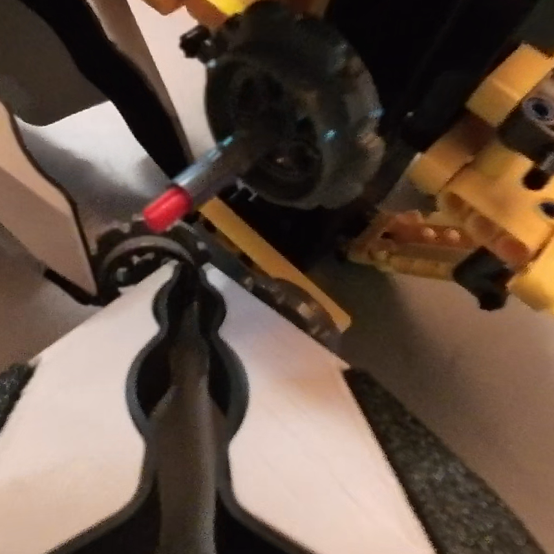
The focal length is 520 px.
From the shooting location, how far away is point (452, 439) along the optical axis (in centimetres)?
17.5

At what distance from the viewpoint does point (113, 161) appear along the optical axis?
0.637 ft

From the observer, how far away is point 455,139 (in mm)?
126

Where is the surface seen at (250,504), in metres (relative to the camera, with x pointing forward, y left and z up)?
(0.069, 0.004, -0.031)

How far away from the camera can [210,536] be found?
14.4cm

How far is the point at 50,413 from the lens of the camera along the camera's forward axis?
0.259 ft

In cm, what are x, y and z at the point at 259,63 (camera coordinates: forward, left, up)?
(8.9, 0.4, 3.5)

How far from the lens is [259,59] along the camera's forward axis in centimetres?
9.0

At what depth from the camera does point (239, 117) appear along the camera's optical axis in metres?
0.102

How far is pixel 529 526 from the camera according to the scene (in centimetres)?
16.7

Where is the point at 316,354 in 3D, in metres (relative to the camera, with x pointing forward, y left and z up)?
(0.101, -0.006, -0.015)

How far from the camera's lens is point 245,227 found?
16.1cm
